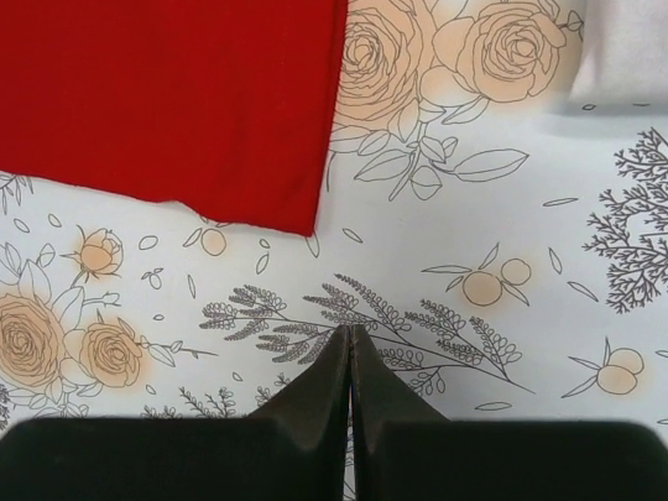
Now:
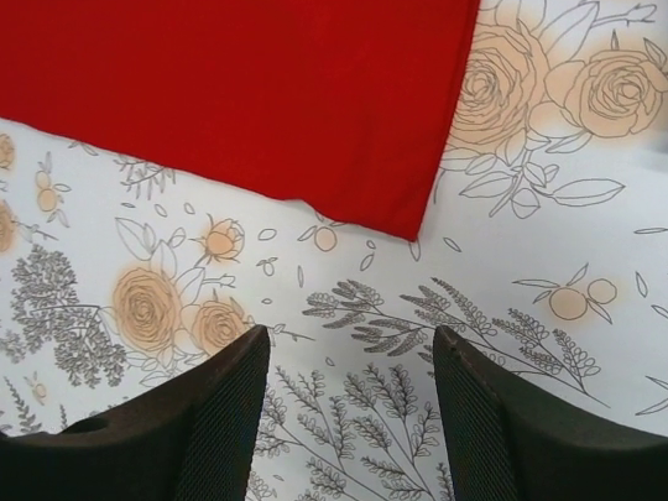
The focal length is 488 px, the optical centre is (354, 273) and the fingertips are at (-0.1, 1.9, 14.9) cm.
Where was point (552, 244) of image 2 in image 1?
[459, 225]
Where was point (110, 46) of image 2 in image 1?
out of view
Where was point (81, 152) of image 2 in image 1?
out of view
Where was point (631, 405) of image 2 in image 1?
[556, 388]
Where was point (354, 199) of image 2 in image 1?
[235, 195]
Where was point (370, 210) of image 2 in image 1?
[255, 205]
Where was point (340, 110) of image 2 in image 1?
[208, 93]
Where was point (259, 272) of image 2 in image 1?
[145, 286]
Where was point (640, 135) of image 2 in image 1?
[539, 97]
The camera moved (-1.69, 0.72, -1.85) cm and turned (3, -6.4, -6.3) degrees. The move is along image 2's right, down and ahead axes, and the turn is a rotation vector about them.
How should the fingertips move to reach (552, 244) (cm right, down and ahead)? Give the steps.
Match in image 1: (459, 225)
Lens distortion: small
Corrected for the turn = (459, 225) rotated by (-3, 6.4, 6.3) degrees = (521, 265)
Disparity in x = 521 - 552 = -31 px
Pixels from centre = 521 - 354 = 167 px
Depth = (focal length * move right - pixels from centre * move ahead) / disparity = (488 * (-1.69) - 167 * (-1.85)) / (-31) = (-824.72 - (-308.95)) / (-31) = -515.77 / (-31) = 16.6 cm
Right of the camera = (x - centre x) * depth / focal length = (552 - 354) * 16.6 / 488 = 6.7 cm
Down from the camera = (y - centre y) * depth / focal length = (244 - 273) * 16.6 / 488 = -1.0 cm
From the fingertips = (right, down, depth) - fingertips = (6.7, -1.0, 16.6) - (-0.1, 1.9, 14.9) = (6.8, -2.9, 1.7) cm
Is that point where the fingertips would close? no
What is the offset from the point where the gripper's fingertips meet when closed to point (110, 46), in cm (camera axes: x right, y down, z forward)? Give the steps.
Match in image 1: out of view, so can't triangulate
Depth by eye ≈ 21.0 cm
Right of the camera ≈ -10.6 cm
Down from the camera ≈ -9.9 cm
From the fingertips = (right, down, depth) - fingertips = (-10.6, -9.9, 21.0) - (-0.1, 1.9, 14.9) = (-10.5, -11.8, 6.1) cm
Is that point where the fingertips would close? no
